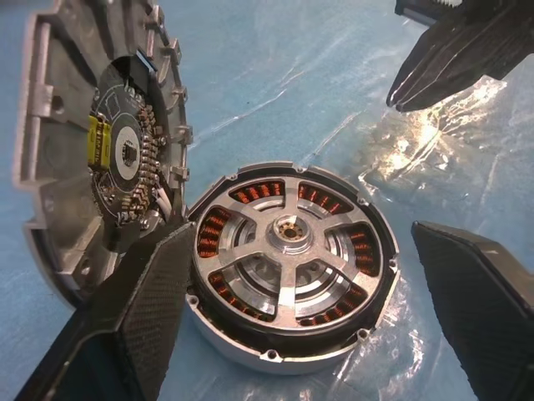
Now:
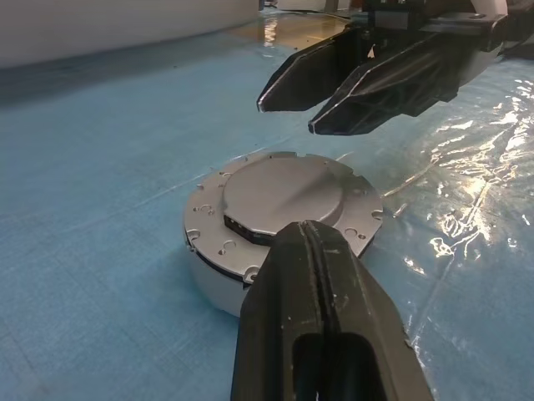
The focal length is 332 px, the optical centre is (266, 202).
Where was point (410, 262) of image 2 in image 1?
hidden
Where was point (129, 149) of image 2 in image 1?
hidden
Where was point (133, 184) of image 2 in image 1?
hidden
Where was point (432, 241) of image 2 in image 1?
hidden
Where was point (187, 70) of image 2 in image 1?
out of view
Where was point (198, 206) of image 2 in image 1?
moved
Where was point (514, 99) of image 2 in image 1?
hidden
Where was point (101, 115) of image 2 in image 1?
hidden
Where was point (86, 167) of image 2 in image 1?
hidden
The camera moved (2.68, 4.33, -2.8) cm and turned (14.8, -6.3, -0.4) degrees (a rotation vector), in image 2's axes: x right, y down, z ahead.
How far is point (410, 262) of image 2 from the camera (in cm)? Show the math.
In image 1: hidden, so can't triangulate
Depth ≈ 18.5 cm
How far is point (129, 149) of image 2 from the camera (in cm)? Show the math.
In image 1: hidden, so can't triangulate
Depth ≈ 28.6 cm
